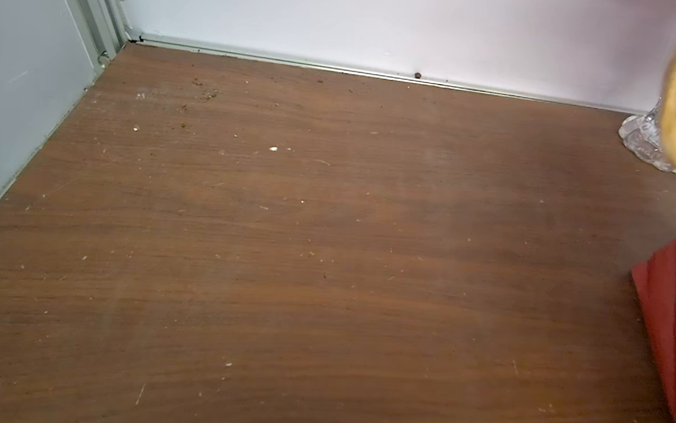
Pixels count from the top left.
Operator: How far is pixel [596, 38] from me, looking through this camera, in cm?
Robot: Roughly 39.2cm from the viewpoint.
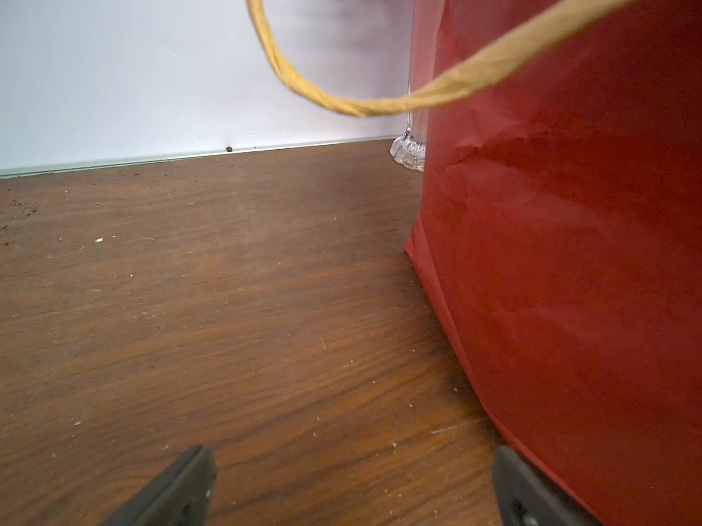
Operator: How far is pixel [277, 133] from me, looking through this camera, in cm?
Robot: Roughly 44.1cm from the viewpoint.
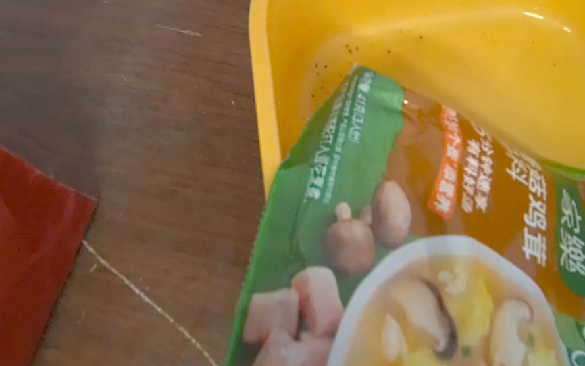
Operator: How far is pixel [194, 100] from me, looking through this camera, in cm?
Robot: Roughly 21.3cm from the viewpoint.
